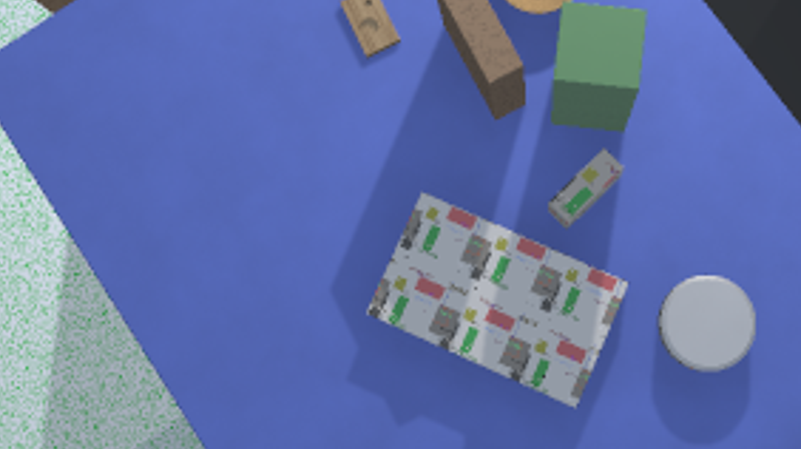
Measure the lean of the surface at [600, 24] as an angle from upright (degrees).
90
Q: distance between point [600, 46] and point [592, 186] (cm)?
15.2
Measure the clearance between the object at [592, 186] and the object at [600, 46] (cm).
2.7
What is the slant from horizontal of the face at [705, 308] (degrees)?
0
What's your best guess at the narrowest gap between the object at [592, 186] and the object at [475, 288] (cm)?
2.5
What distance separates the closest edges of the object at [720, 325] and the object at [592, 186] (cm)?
10.7
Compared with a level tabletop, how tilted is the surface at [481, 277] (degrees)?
0
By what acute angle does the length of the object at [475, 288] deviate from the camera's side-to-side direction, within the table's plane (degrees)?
25
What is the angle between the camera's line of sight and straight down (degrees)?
10
